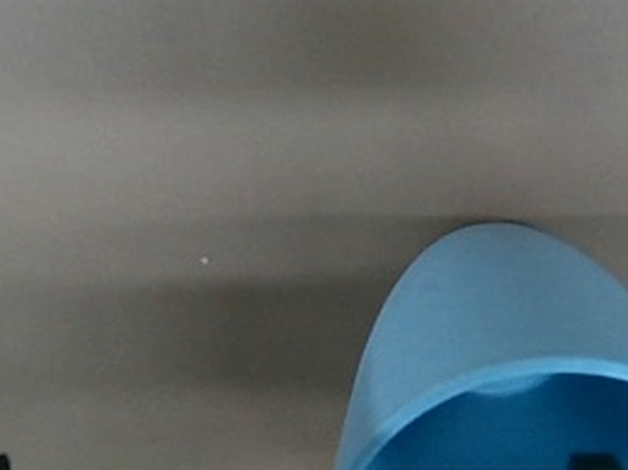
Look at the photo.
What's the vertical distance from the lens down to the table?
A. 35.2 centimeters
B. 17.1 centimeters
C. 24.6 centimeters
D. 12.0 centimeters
C.
